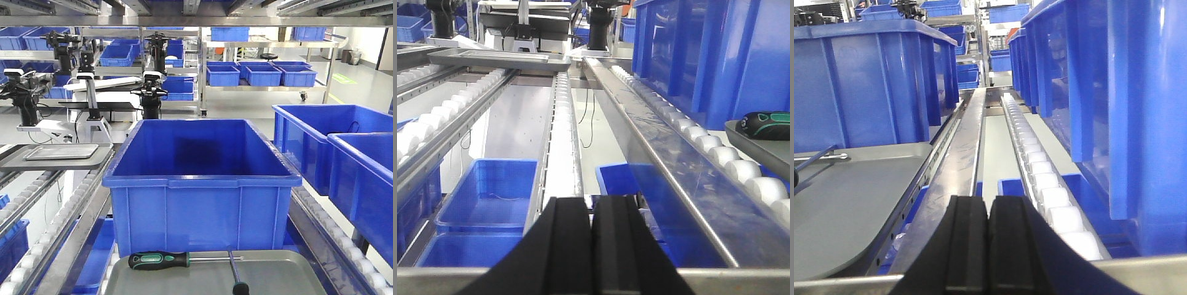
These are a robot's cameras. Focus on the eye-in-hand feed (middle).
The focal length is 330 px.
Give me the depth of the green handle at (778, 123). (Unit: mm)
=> ~346 millimetres
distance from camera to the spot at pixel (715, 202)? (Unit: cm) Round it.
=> ~20 centimetres
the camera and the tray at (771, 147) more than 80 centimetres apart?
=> no
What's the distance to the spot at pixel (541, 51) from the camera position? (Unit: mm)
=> ~1590 millimetres
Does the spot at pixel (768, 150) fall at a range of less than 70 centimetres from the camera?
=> yes
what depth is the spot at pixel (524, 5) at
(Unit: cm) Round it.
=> ~129 centimetres
